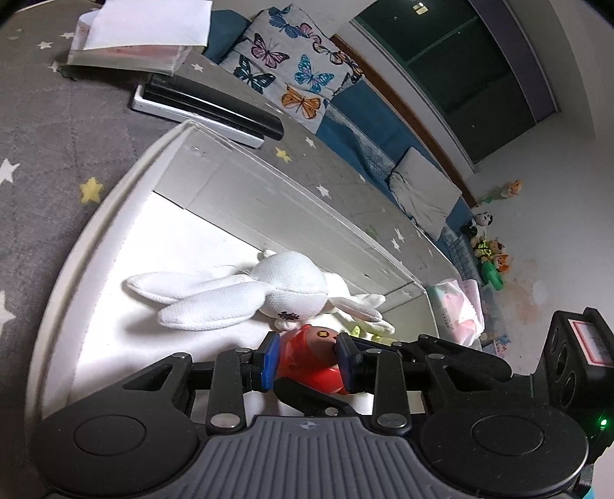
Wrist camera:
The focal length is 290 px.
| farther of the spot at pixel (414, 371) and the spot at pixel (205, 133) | the spot at pixel (205, 133) |
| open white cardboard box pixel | (115, 200) |
